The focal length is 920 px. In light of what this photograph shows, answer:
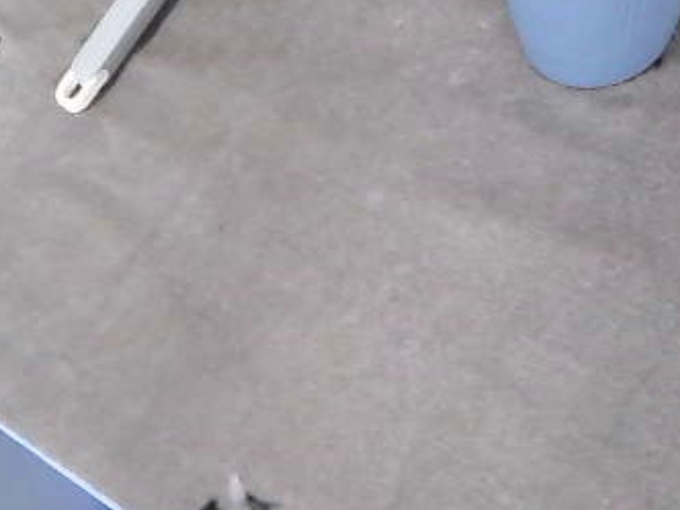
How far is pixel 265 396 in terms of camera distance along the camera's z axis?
35.9 centimetres

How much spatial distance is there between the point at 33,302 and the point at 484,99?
209mm

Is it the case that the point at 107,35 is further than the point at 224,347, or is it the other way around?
the point at 107,35

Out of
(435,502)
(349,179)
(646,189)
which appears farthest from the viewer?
(349,179)

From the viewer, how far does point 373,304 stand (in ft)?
1.19

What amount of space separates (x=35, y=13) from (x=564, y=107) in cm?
26.0

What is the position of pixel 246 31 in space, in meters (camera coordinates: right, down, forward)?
(-0.043, -0.101, 0.428)

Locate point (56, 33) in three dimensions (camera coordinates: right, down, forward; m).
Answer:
(-0.139, -0.109, 0.454)

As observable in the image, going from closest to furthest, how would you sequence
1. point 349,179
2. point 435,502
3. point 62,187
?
1. point 435,502
2. point 349,179
3. point 62,187

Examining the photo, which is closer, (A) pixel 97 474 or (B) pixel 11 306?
(A) pixel 97 474

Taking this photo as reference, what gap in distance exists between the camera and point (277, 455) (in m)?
0.35

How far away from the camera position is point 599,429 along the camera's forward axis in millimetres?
328

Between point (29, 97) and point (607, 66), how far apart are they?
10.21 inches

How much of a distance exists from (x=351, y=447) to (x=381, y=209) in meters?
0.10

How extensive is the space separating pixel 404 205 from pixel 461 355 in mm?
67

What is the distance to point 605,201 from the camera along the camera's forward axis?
1.179ft

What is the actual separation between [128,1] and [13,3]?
0.07 m

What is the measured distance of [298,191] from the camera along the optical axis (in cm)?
39.1

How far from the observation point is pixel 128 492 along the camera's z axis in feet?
1.16

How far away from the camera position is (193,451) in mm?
356

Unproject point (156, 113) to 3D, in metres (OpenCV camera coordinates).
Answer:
(-0.084, -0.065, 0.423)

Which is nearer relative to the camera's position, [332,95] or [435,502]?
[435,502]

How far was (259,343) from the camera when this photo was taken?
14.49 inches
